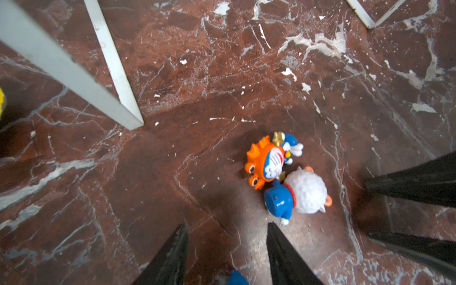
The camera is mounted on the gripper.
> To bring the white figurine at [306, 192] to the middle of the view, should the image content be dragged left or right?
left
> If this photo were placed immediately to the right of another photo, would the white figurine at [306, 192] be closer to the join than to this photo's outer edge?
no
